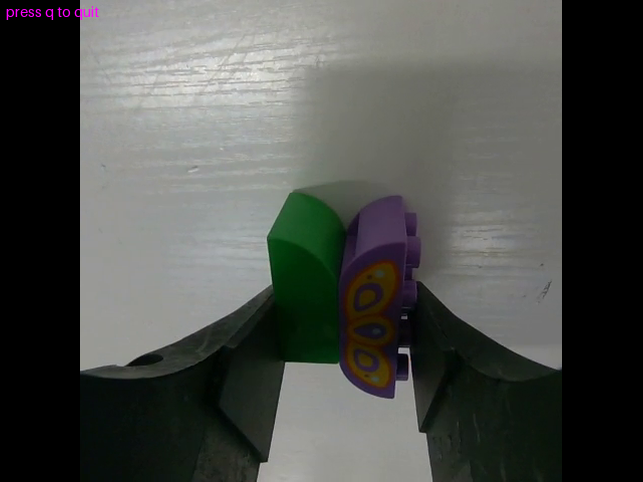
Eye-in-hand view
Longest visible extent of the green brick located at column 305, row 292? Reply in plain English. It comes to about 55 millimetres.
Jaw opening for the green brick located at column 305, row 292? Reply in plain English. That'd be about 20 millimetres.
